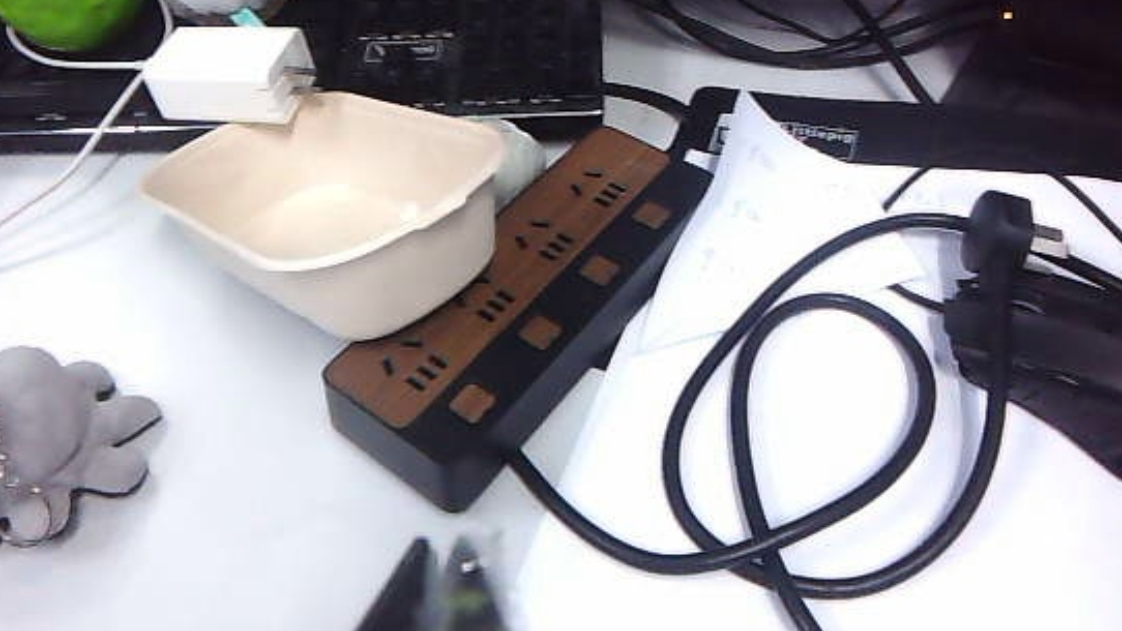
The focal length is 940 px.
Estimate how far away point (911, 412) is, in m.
0.388
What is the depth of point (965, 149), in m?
0.496
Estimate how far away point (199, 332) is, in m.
0.432
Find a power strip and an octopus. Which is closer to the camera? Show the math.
Power strip: pixel (516, 311), depth ≈ 38.9 cm
Octopus: pixel (21, 443), depth ≈ 34.7 cm
Depths: 34.7 < 38.9
Closer: octopus
